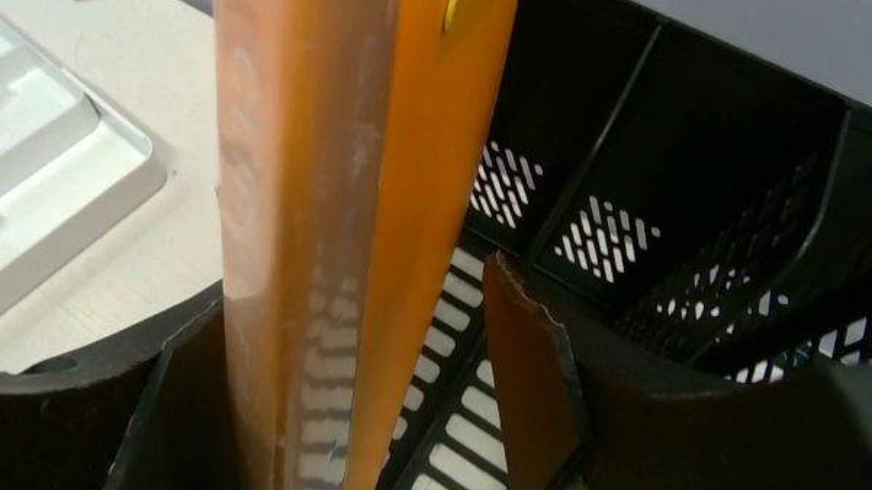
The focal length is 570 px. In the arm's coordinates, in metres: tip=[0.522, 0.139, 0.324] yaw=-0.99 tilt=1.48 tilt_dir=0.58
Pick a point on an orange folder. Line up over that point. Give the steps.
Orange folder: pixel (315, 274)
Where the gripper would land: (366, 460)
Gap right in the image ≈ -0.011 m
Gap up in the image ≈ -0.032 m (as if seen from straight overhead; perspective puts the point's pixel above the landing spot)
Image right, in the arm's axes = (cos(yaw), sin(yaw)) = (cos(-0.99), sin(-0.99)) = (0.549, -0.836)
Image up, in the arm's axes = (-sin(yaw), cos(yaw)) = (0.836, 0.549)
Move = gap right × image right + gap up × image up = -0.011 × (0.549, -0.836) + (-0.032) × (0.836, 0.549) = (-0.033, -0.008) m
Target = tip + move = (0.522, 0.139) + (-0.033, -0.008) = (0.489, 0.131) m
Length of the move = √((-0.033)² + (-0.008)²) = 0.034 m
Lined up already (within 0.02 m)? 0.034 ≥ 0.02, so no
